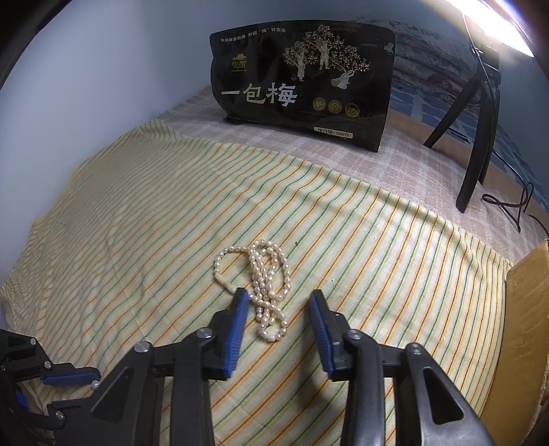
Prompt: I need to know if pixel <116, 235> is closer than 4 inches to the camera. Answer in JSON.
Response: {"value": false}

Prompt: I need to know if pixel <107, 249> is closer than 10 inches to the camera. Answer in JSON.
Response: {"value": true}

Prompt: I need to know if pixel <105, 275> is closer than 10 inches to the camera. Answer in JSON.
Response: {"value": true}

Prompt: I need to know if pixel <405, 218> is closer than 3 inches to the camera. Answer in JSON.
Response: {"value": false}

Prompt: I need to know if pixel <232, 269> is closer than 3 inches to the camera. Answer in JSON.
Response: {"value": false}

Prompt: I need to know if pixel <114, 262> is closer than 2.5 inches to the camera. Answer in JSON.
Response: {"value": false}

